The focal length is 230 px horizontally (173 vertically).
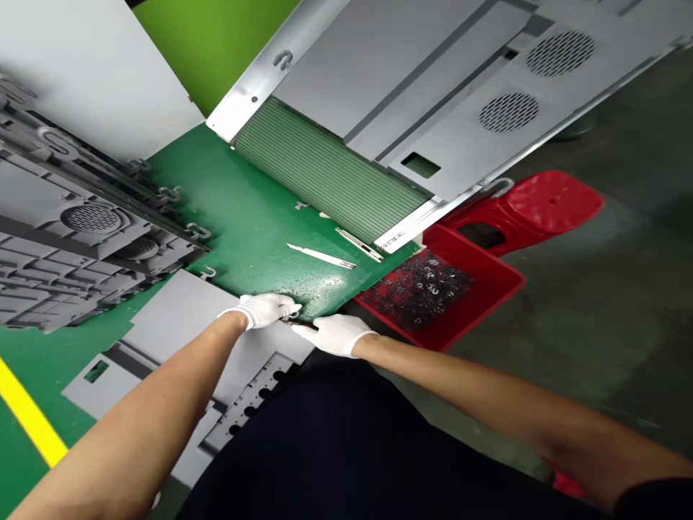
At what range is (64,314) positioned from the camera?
0.390 m

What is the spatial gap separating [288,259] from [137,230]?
28.9 centimetres

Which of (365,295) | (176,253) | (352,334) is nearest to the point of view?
(352,334)

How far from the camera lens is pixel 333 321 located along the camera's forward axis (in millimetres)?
413

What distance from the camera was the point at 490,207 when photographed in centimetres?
99.3

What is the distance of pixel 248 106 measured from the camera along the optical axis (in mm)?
421

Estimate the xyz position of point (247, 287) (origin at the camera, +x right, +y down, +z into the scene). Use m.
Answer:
(-0.227, 0.083, 0.492)

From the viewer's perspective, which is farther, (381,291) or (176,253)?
(381,291)

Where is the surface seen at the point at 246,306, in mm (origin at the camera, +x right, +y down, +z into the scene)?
(-167, 103, 360)

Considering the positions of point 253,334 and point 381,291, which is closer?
point 253,334

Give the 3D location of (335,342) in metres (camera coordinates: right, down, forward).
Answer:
(-0.021, 0.186, 0.390)

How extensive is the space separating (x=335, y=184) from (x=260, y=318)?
0.349 metres

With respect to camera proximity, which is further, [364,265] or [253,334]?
[364,265]

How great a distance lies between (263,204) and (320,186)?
0.602ft

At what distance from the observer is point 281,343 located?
16.97 inches

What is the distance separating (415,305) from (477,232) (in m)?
0.613

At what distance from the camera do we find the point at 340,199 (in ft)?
1.456

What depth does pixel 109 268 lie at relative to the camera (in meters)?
0.346

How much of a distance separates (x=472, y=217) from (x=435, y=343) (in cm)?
86.0

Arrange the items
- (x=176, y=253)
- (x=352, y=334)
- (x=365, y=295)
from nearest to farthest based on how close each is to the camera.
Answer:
(x=352, y=334) < (x=176, y=253) < (x=365, y=295)

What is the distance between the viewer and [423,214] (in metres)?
0.414

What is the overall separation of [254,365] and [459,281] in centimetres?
122.5

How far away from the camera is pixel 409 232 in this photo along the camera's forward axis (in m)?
0.420
